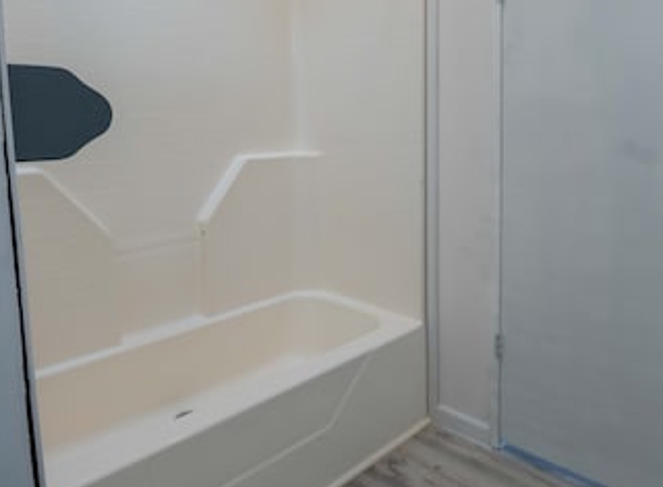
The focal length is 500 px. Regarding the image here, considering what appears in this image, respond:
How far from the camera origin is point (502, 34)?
1.62 metres

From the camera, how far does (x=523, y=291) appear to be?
175cm

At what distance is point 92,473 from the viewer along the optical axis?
1.42 meters

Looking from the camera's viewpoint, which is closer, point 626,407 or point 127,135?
point 626,407

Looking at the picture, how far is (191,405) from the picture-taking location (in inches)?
91.0

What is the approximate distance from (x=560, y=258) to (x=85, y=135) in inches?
68.0

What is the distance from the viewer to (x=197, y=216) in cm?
235

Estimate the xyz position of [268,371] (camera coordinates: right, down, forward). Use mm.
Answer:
(-238, 556, 2528)

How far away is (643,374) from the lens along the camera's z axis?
1459 millimetres

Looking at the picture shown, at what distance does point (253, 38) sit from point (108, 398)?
1.56 m

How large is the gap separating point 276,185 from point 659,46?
69.8 inches

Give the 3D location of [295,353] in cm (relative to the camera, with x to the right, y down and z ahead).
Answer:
(-13, 50, 260)

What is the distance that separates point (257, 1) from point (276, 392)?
5.61ft

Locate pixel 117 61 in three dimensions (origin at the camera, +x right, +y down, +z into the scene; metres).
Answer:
(-0.77, -0.70, 2.03)

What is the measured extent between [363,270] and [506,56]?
1129 millimetres

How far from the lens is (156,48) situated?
6.91ft

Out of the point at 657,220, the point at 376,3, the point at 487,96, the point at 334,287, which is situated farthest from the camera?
the point at 334,287

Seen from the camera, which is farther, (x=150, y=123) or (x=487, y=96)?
(x=150, y=123)

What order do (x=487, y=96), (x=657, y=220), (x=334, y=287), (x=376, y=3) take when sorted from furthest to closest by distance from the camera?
(x=334, y=287) → (x=376, y=3) → (x=487, y=96) → (x=657, y=220)

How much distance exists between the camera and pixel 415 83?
1.92 m

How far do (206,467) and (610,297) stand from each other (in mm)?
1266

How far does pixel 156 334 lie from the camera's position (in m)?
2.27

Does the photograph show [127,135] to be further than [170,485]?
Yes
